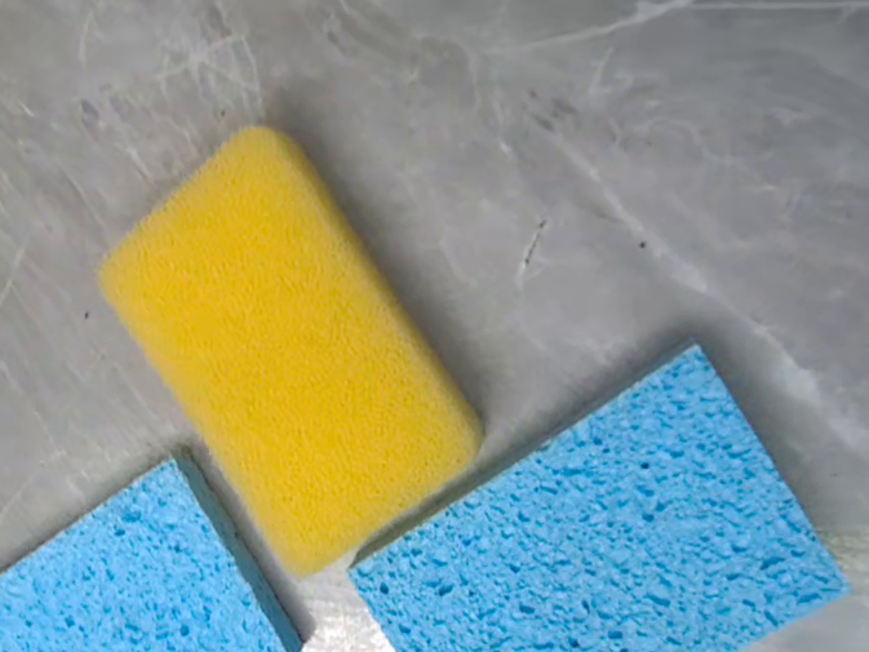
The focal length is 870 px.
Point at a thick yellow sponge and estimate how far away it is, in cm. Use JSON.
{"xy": [244, 288], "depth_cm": 26.7}
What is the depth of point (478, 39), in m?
0.255
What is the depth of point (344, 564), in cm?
29.5
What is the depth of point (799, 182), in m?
0.239
